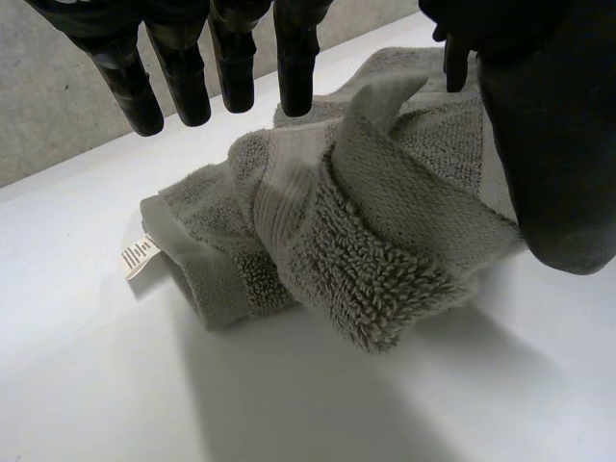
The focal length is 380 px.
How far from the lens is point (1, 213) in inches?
17.62

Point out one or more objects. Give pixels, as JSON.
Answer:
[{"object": "white label", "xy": [140, 254]}]

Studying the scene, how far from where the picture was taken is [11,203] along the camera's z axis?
46.6 cm

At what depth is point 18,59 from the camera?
22.02 inches

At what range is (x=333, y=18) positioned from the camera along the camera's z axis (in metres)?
0.749

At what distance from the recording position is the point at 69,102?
0.608 m

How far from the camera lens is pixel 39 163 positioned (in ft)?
2.036
